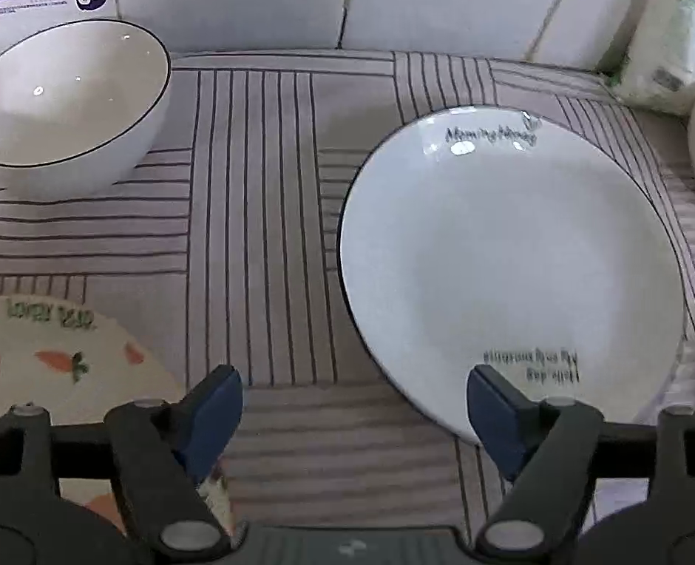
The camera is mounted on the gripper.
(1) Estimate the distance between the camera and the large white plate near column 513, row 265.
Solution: Somewhere near 30.2 cm.
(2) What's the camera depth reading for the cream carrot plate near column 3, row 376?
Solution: About 23.2 cm.
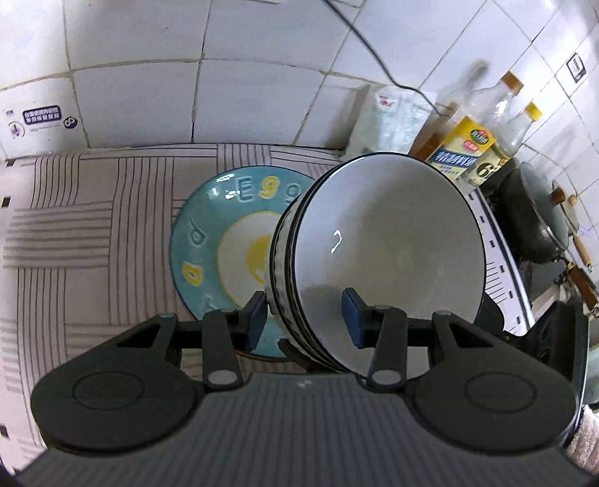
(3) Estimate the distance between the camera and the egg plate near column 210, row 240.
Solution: Somewhere near 26.3 cm.
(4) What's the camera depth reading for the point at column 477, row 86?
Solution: About 32.6 cm.
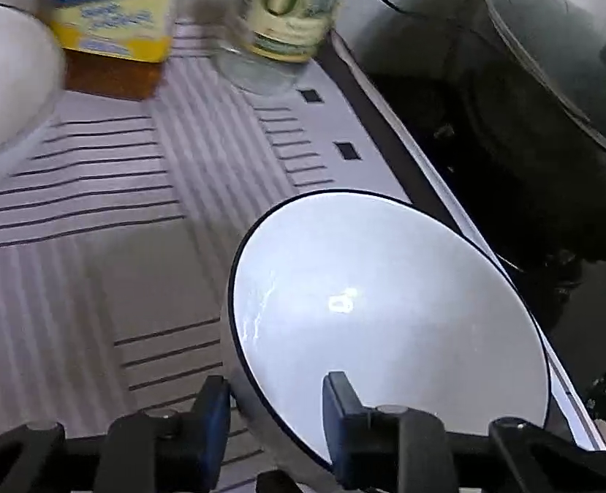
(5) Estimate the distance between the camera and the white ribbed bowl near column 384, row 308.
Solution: Somewhere near 20.4 cm.
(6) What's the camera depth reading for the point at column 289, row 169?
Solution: About 33.9 cm.
